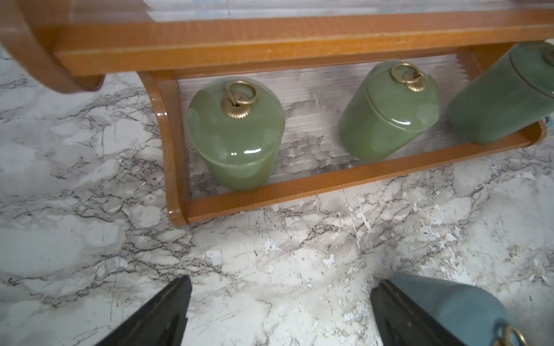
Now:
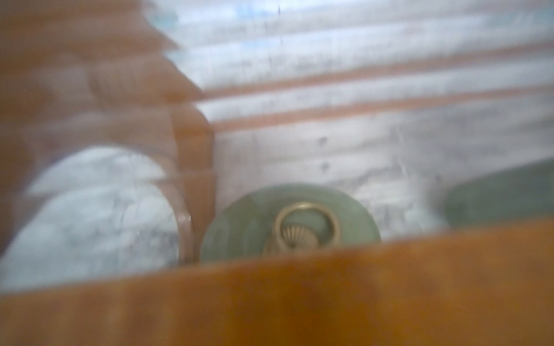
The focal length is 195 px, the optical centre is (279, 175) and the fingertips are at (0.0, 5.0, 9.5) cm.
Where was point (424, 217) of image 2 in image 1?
[332, 146]
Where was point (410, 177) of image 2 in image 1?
[320, 108]
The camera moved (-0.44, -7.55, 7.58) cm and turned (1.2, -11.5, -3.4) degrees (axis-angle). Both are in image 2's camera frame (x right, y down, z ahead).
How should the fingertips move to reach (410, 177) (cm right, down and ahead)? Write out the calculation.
Match in image 1: (320, 108)
Lens distortion: small, but non-square pixels can throw off triangulation
Depth by eye: about 17.7 cm
Right of the camera = (x - centre x) * depth / focal length = (410 - 279) * 17.7 / 195 = 11.9 cm
Down from the camera = (y - centre y) * depth / focal length = (177 - 175) * 17.7 / 195 = 0.2 cm
From the fingertips = (right, down, depth) - fingertips = (11.9, 0.2, 17.7) - (0.0, 5.0, 9.5) = (11.9, -4.8, 8.2) cm
Between the fingers? no
